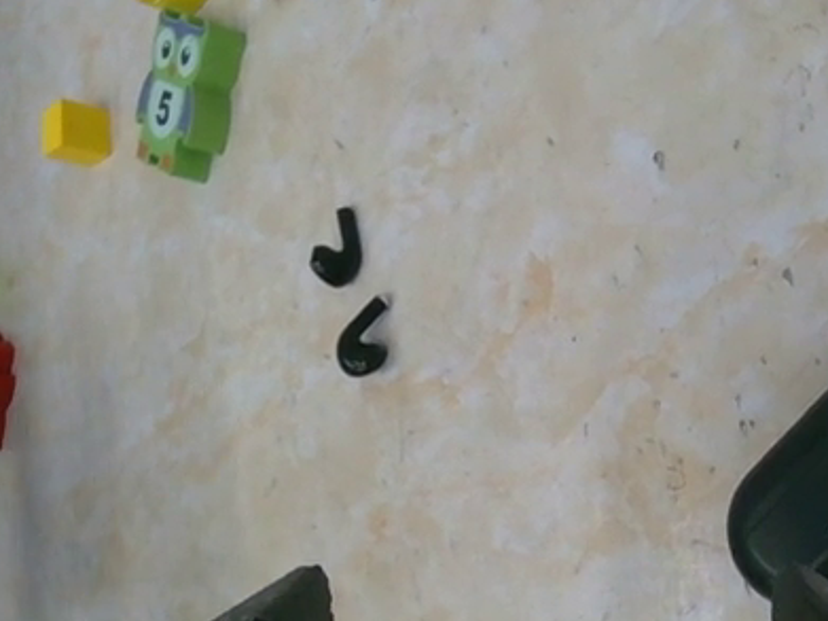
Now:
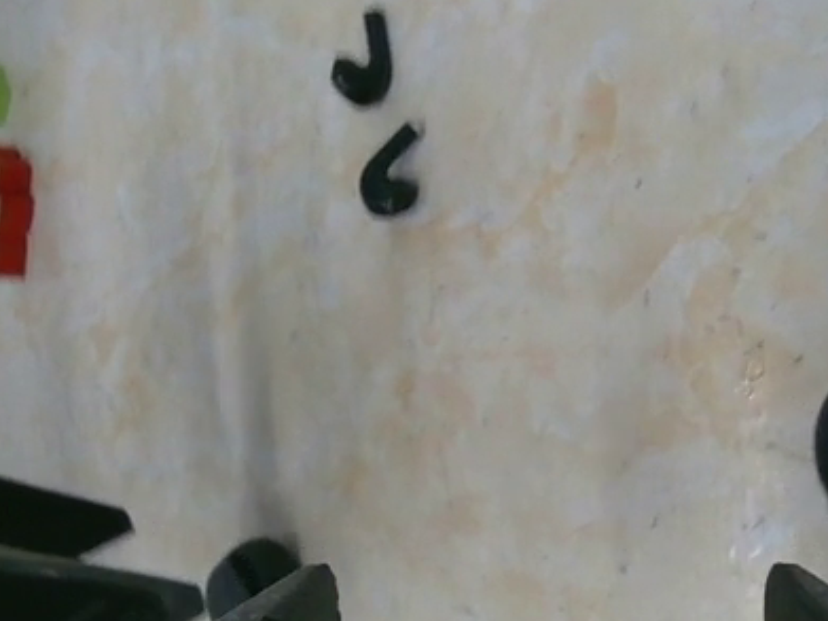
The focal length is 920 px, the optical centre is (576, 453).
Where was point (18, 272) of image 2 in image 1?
out of view
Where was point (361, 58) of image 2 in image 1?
[335, 245]
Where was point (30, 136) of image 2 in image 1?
[15, 321]
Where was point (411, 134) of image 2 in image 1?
[381, 306]
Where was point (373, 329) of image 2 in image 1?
[349, 473]
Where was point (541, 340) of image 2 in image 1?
[499, 471]
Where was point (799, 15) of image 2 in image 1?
[690, 207]
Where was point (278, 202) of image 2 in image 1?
[259, 368]
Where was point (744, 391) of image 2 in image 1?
[671, 499]
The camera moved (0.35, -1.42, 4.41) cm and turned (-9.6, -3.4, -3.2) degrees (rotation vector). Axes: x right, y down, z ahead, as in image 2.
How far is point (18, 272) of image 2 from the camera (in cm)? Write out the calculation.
Match in image 1: out of view, so can't triangulate
Depth ≈ 55.0 cm
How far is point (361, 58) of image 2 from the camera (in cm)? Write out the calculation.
Match in image 1: (335, 245)
Lens distortion: small
With the camera's turn undone = (335, 245) rotated by (9.6, 3.4, 3.2) degrees = (398, 67)
Disparity in x = 398 - 361 = 37 px
Pixels from centre = 398 - 576 = -178 px
Depth = (focal length × move right - pixels from centre × move ahead) / disparity = (920 × 0.35 - (-178) × 4.41) / 37 = (322 - (-784.98)) / 37 = 1106.98 / 37 = 29.9 cm
